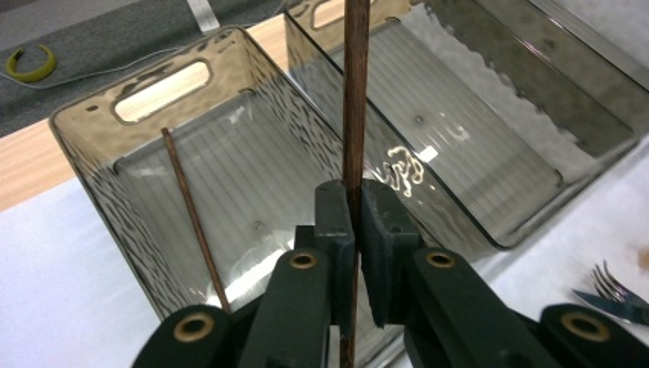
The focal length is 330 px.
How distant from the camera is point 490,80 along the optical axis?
12.64 inches

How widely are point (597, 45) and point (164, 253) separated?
0.51 metres

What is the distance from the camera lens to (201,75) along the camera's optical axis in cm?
28.6

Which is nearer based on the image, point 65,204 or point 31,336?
point 31,336

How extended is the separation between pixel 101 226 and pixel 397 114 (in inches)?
11.15

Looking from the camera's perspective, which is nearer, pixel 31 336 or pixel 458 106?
pixel 31 336

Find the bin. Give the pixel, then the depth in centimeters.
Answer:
[84, 146], 25.3 centimeters

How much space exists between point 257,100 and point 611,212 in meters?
0.34

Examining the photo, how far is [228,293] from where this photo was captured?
0.25 metres

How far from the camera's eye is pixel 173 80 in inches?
10.69

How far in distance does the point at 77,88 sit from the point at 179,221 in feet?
3.76

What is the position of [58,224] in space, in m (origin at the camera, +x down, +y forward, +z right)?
(0.034, 0.269, -0.216)

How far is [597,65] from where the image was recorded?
0.28 m

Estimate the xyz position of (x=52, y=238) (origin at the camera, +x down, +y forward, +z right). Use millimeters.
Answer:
(44, 264, -217)

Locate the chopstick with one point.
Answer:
(354,92)

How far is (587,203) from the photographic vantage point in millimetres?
301

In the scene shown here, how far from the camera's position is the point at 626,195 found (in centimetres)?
30.7

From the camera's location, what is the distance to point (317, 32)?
1.106 feet

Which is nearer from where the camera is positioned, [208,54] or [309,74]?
[208,54]
